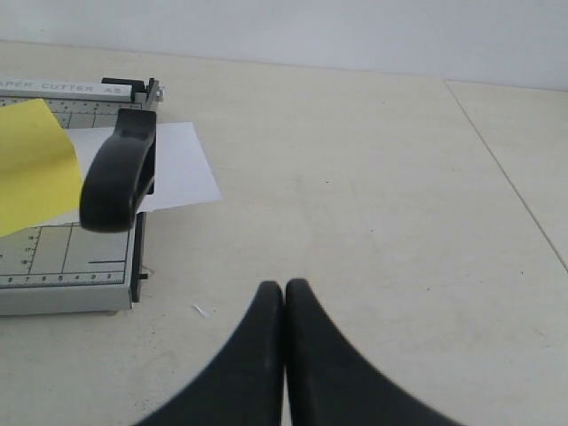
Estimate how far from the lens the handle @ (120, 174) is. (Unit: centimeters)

16.7cm.

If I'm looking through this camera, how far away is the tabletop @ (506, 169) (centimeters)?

54.9cm.

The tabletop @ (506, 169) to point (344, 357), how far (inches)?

21.4in.

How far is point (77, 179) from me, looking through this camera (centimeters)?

31.6cm.

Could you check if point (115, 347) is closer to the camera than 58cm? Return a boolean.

True

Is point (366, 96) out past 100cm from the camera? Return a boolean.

False

